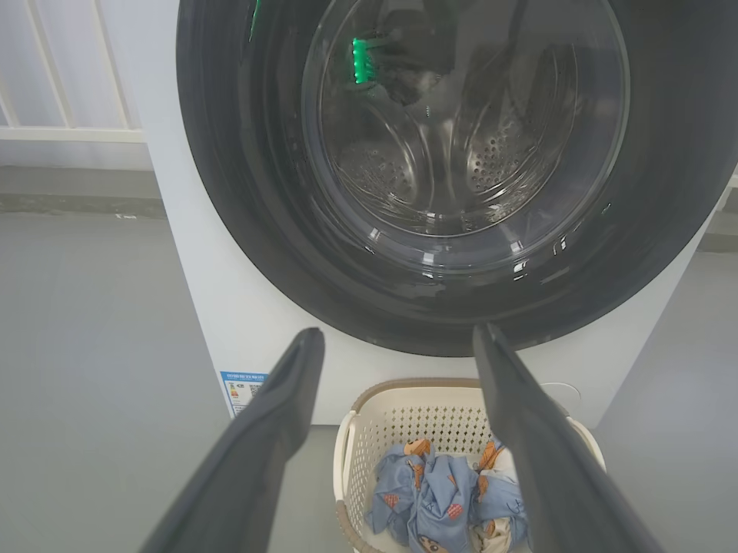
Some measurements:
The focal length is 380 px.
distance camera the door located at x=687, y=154 The camera is 30.3 centimetres from the door located at x=687, y=154.
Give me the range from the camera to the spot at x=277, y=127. About 36.2 centimetres from the camera.
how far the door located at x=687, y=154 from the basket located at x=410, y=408 Roughly 43.5 centimetres in a straight line.
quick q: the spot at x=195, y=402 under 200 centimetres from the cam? Yes.
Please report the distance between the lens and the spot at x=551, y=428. The camera is 6.7 centimetres from the spot at x=551, y=428.
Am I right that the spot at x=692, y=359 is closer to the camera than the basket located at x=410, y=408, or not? No.
